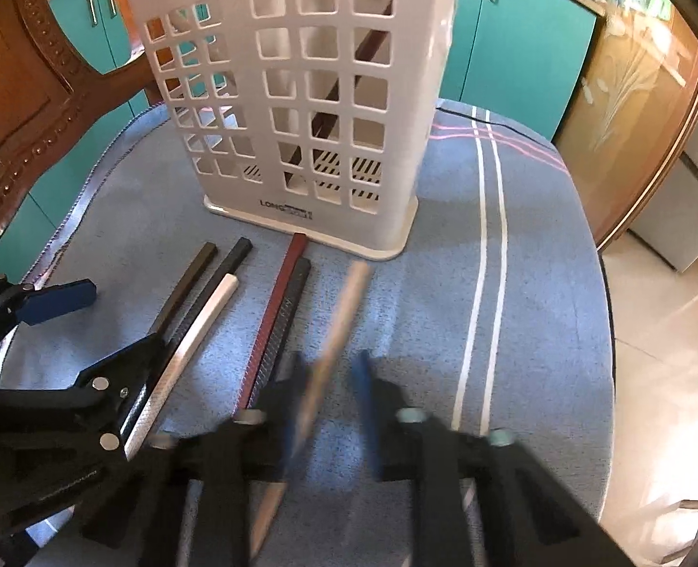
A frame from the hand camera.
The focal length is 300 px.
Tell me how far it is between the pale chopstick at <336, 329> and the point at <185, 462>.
0.09 m.

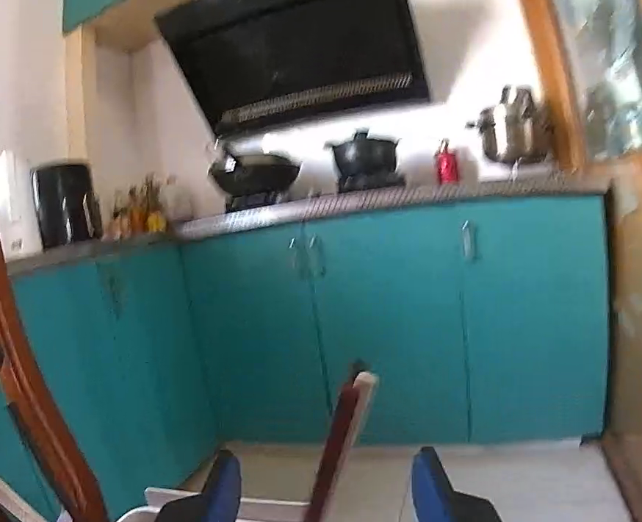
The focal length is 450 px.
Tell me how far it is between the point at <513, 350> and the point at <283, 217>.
0.75 m.

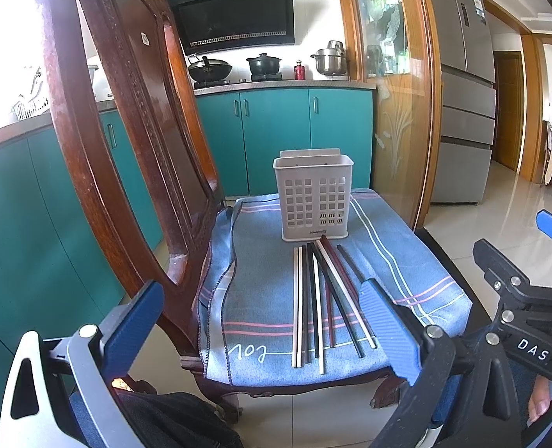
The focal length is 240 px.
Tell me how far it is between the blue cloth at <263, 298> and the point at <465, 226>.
1.58 m.

